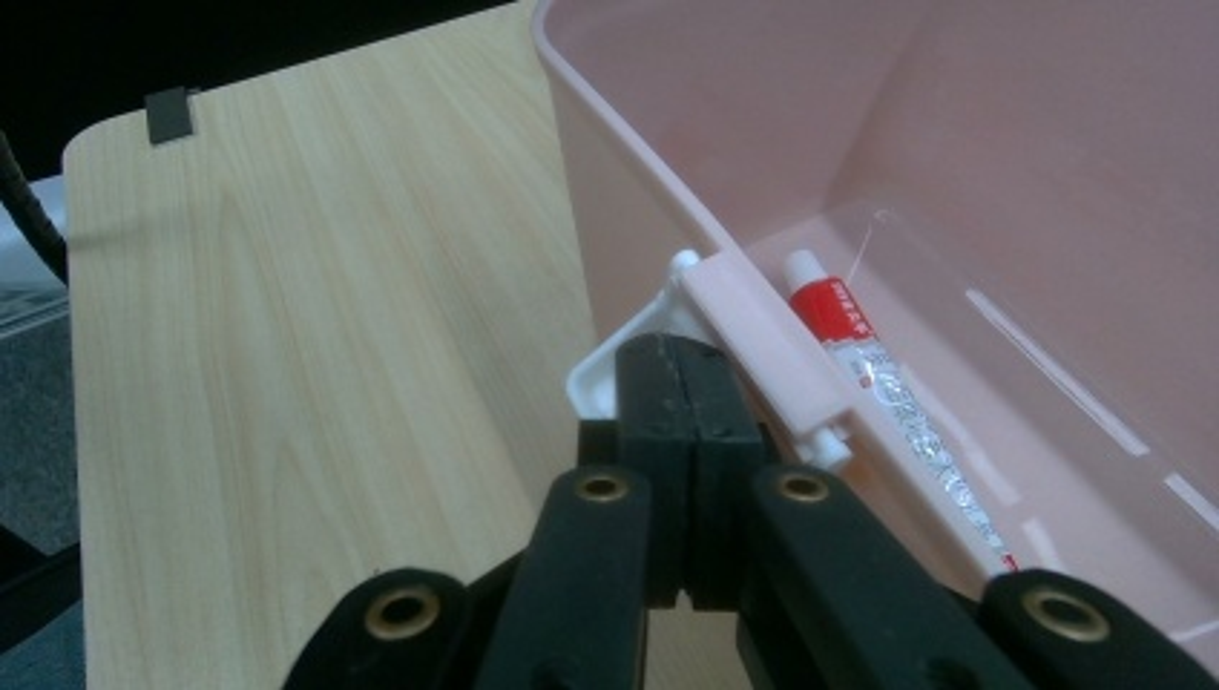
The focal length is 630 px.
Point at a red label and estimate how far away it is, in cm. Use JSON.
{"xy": [826, 309], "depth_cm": 22.4}
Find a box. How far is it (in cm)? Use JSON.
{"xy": [967, 145], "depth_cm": 22.9}
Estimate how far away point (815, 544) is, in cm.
6.1
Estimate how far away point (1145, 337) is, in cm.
20.2
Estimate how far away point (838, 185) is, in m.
0.266
